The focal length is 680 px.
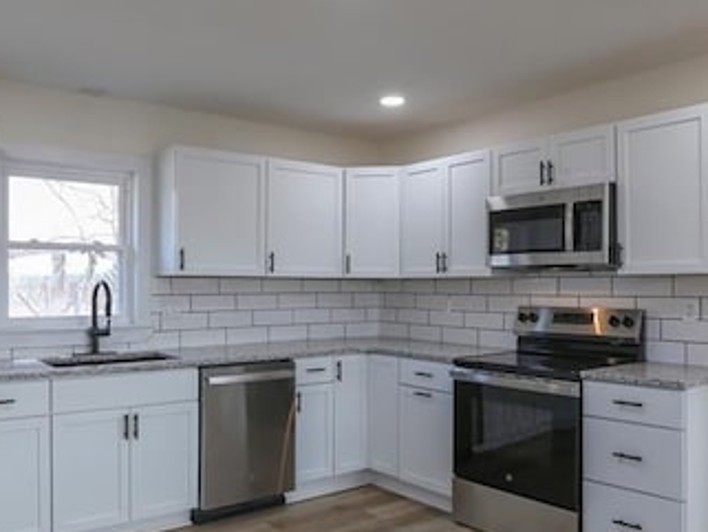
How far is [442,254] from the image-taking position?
4456 millimetres

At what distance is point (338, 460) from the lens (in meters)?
4.34

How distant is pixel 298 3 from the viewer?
2.82m

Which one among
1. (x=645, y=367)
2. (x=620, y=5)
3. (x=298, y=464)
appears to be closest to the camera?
(x=620, y=5)

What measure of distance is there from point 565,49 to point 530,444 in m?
1.98

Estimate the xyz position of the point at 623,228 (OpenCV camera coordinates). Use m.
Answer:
(1.37, -0.19, 3.55)

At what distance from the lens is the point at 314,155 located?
5.11 meters

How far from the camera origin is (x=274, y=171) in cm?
447

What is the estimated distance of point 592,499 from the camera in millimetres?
3280

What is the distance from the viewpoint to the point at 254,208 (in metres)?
4.37

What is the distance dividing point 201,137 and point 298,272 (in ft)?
3.60

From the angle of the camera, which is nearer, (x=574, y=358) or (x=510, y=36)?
(x=510, y=36)

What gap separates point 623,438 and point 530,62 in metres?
1.92

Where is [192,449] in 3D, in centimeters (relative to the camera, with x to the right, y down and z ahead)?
(-89, 101, 371)

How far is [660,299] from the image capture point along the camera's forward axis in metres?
3.68

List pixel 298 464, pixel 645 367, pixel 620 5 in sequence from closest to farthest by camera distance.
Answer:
1. pixel 620 5
2. pixel 645 367
3. pixel 298 464

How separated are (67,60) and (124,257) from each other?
48.7 inches

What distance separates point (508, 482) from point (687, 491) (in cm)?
89

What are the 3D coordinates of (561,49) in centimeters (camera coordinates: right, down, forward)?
(101, -105, 342)

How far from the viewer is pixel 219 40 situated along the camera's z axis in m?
3.22

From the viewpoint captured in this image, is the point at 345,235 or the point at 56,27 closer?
the point at 56,27

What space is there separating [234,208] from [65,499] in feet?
6.35

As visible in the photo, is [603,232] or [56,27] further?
[603,232]
